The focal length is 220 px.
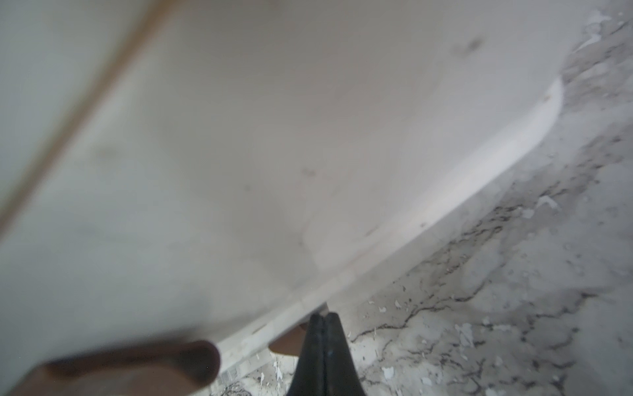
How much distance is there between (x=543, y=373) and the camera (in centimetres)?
10.2

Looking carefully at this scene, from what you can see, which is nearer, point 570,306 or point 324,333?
point 324,333

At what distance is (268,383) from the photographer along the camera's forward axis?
0.531 feet

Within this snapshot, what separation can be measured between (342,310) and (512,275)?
9.8cm

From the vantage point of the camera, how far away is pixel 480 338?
115 mm

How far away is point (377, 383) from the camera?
0.429 ft

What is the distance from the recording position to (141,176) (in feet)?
0.139

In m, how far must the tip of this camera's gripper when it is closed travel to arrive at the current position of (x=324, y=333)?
0.019

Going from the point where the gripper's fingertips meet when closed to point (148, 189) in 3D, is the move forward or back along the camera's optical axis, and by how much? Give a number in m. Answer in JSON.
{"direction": "back", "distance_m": 0.052}

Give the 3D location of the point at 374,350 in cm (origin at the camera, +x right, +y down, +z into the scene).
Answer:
(3.4, 8.8, 13.6)

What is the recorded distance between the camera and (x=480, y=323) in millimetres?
117

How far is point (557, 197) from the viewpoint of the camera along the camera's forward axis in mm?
116

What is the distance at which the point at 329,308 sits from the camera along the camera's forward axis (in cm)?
15.2

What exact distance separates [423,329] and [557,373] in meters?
0.055

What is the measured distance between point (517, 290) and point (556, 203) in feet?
0.153

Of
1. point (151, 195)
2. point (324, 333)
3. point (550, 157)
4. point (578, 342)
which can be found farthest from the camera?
point (550, 157)

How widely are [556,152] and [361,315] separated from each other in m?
0.141

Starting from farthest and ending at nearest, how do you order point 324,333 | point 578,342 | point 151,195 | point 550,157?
point 550,157 → point 578,342 → point 324,333 → point 151,195

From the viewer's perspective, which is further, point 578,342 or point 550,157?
point 550,157

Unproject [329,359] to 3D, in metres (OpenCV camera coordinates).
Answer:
(0.003, 0.045, 0.066)

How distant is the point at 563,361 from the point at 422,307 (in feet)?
0.193

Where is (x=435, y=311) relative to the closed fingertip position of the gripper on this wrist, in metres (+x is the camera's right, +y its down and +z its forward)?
(0.067, 0.011, 0.032)

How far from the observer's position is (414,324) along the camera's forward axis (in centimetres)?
13.0

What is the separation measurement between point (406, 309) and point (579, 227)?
9.4cm

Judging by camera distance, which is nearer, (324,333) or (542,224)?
(324,333)

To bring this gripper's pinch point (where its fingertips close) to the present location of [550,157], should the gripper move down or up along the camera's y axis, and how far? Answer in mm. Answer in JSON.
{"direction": "up", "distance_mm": 71}

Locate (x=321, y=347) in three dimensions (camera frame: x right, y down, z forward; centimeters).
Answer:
(0.1, 4.5, 7.1)
